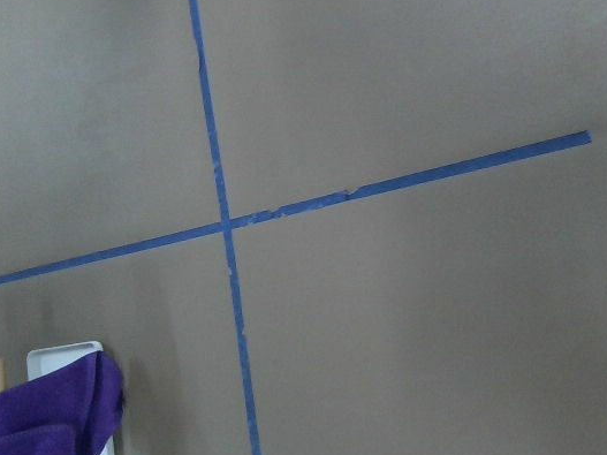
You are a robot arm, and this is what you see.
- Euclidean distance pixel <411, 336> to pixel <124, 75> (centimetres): 39.9
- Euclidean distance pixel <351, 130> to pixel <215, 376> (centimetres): 25.8
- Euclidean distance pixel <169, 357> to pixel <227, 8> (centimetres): 34.5
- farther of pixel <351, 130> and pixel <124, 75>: pixel <124, 75>
